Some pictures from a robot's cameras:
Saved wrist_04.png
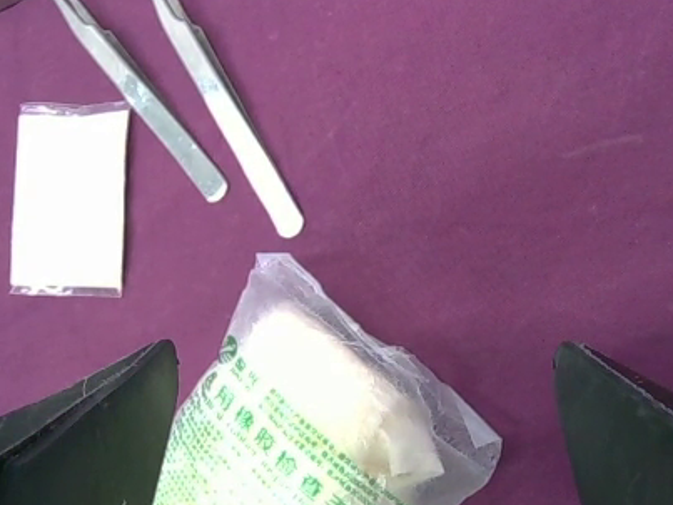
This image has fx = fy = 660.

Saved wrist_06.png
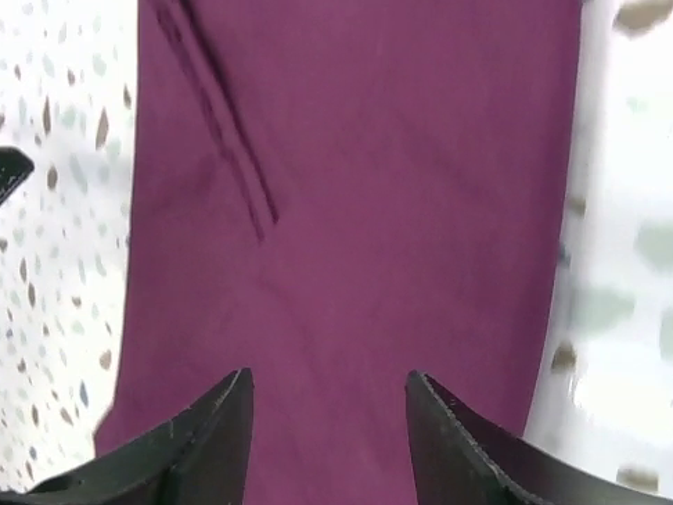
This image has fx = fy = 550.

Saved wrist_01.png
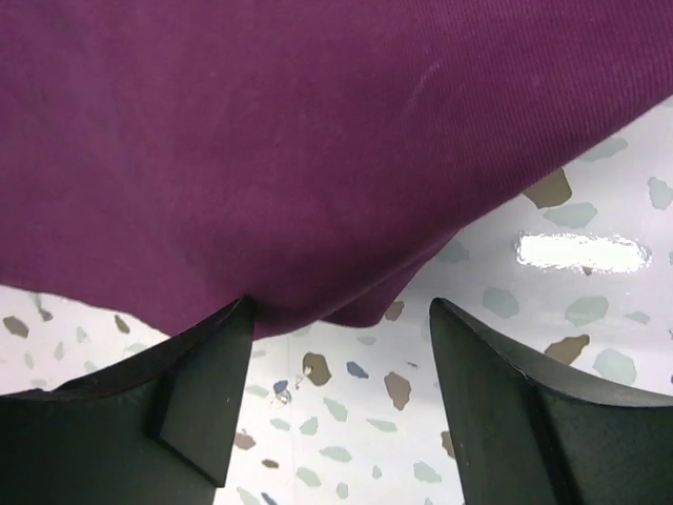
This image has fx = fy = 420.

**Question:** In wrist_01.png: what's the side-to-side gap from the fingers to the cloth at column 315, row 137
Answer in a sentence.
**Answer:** Laterally, the cloth at column 315, row 137 lies away from the gripper tips by 0.6 centimeters to the left.

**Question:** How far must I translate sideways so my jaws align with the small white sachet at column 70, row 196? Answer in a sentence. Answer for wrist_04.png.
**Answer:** The side-to-side move that centers the gripper on the small white sachet at column 70, row 196 is 11.0 centimeters to the left.

